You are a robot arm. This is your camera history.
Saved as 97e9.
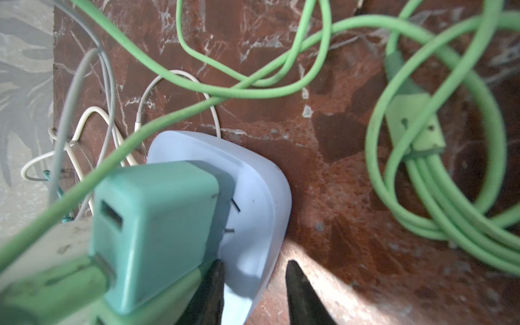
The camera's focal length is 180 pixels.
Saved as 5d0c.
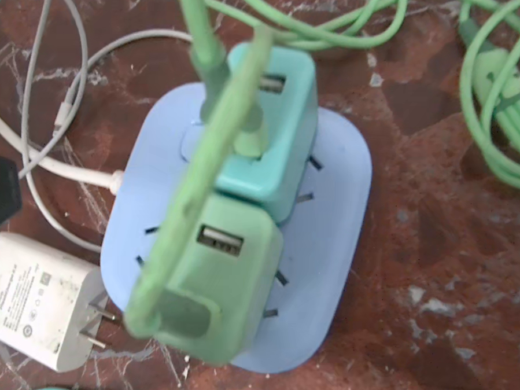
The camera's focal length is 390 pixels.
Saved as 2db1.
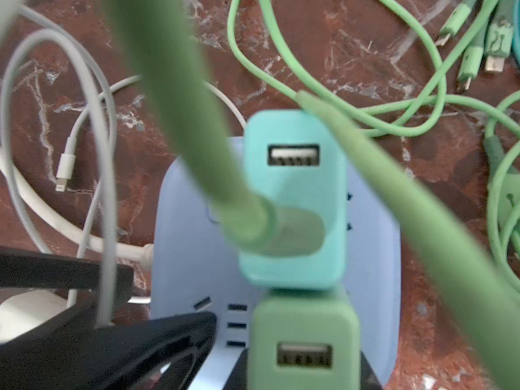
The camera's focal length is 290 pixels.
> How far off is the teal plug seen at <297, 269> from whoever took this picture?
2.7 in
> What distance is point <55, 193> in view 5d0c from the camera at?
8.2 in
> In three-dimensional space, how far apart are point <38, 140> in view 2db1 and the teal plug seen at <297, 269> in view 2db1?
7.2 in
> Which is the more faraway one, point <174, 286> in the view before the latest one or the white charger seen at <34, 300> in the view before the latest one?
the white charger seen at <34, 300> in the view before the latest one
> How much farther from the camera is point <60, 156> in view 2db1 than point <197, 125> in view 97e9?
1.2 in
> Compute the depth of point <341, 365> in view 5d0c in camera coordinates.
6.4 in
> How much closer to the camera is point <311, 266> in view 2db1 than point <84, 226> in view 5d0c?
5.2 in
